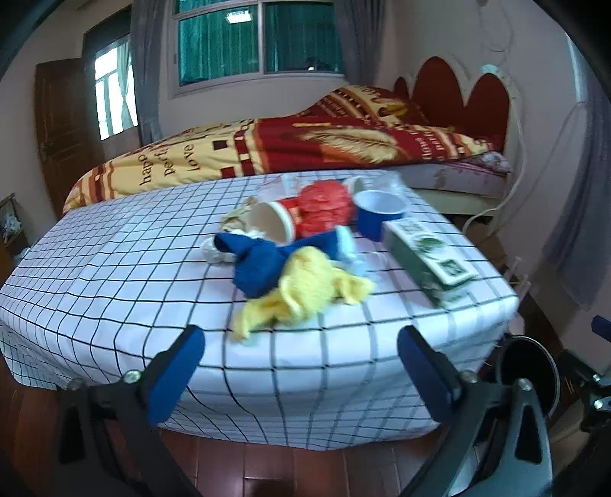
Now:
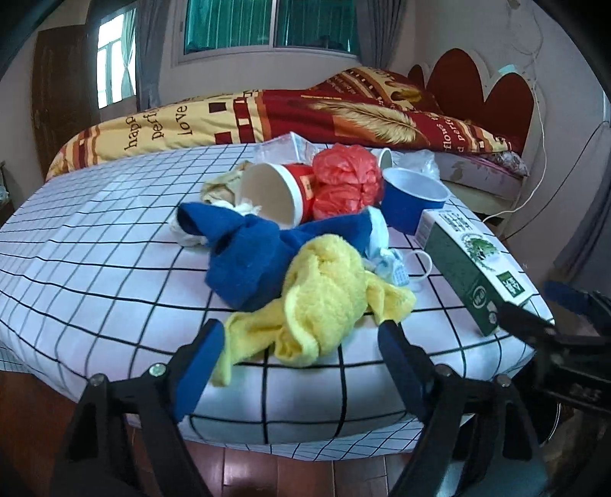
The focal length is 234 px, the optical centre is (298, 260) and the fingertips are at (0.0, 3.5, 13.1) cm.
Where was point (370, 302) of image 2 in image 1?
[338, 287]
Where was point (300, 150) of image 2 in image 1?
[291, 186]
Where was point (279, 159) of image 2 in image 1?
[275, 196]
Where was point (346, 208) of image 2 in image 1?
[323, 228]
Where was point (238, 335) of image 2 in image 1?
[252, 310]
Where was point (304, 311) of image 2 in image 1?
[291, 289]
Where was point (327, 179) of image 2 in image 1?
[309, 208]
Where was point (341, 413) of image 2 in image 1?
[324, 360]
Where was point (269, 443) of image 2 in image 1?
[280, 400]
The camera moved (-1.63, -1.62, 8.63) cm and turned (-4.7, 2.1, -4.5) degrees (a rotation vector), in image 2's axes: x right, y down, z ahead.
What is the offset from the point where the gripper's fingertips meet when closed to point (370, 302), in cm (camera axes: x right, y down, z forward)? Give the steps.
In image 1: (338, 287)
Lens distortion: too large to triangulate
Depth ≈ 14.5 cm
Right of the camera ≈ 4.7 cm
Down from the camera ≈ 2.7 cm
From the fingertips = (right, down, depth) - fingertips = (4.7, 2.7, 14.5) - (0.0, 3.5, 13.1) = (4.7, -0.8, 1.4) cm
Is that point where the fingertips would close? no
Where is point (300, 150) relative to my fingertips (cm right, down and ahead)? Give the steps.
In image 1: (291, 186)
Lens distortion: too large to triangulate
Depth ≈ 22.4 cm
Right of the camera ≈ 0.2 cm
Down from the camera ≈ -11.5 cm
From the fingertips = (right, down, depth) - fingertips = (0.2, -11.5, 22.4) - (0.0, 3.5, 13.1) = (0.2, -15.0, 9.3) cm
Is that point where the fingertips would close? no
